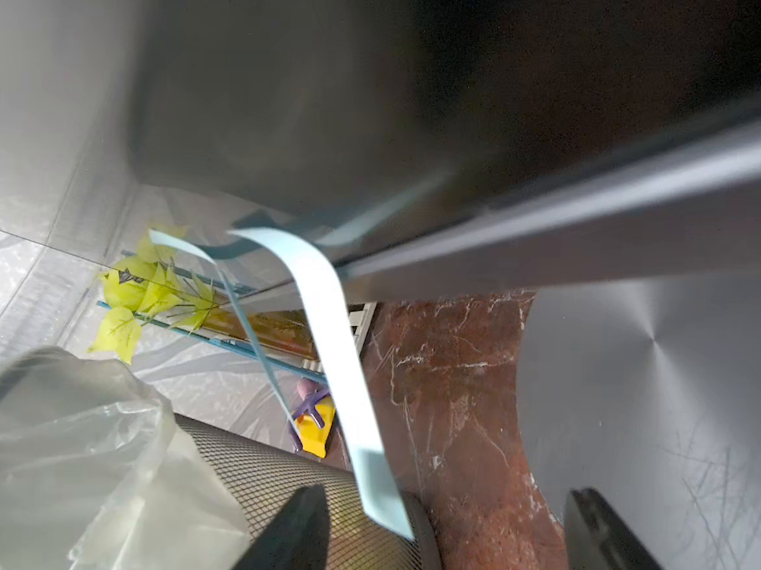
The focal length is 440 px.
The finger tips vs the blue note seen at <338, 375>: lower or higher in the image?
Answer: lower
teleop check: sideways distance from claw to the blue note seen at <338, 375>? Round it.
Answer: 2 cm to the left
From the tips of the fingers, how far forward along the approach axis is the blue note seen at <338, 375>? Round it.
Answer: 1 cm
